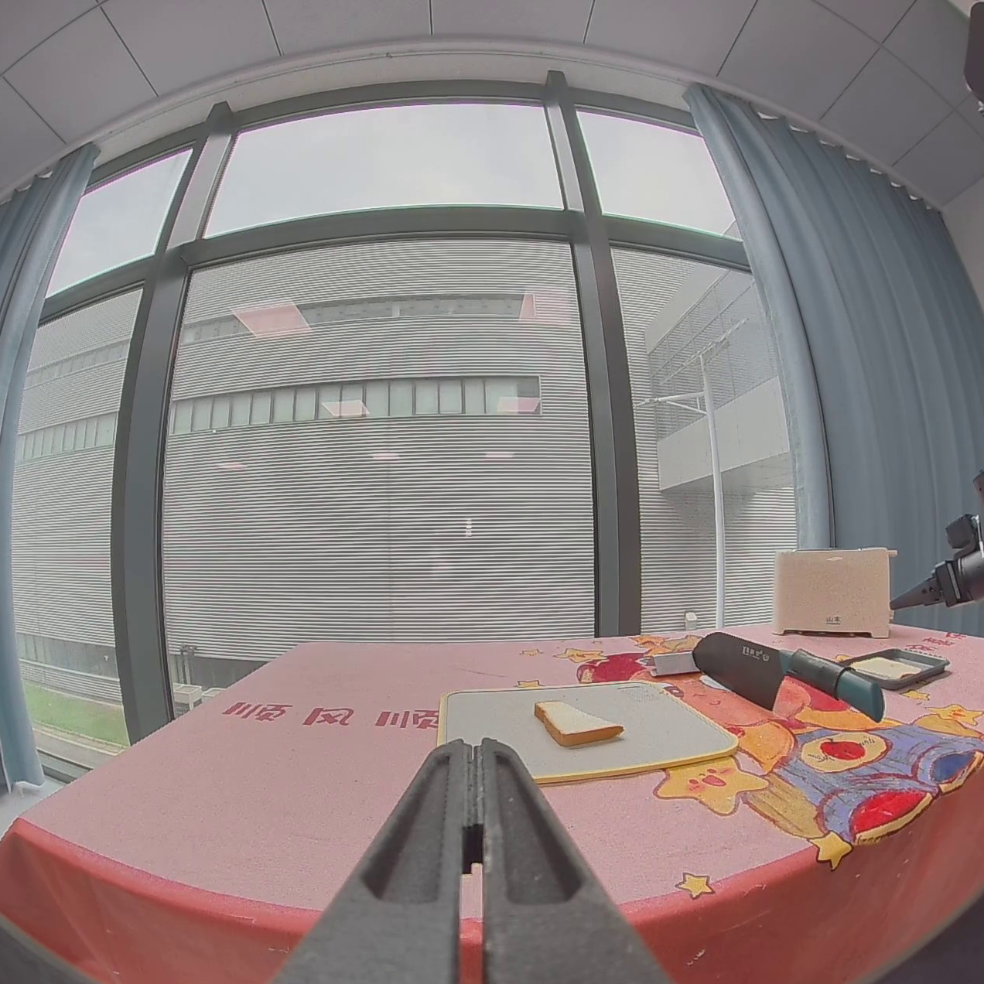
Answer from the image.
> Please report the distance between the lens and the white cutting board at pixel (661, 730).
0.324 m.
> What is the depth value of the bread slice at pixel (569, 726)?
Its depth is about 0.326 m.
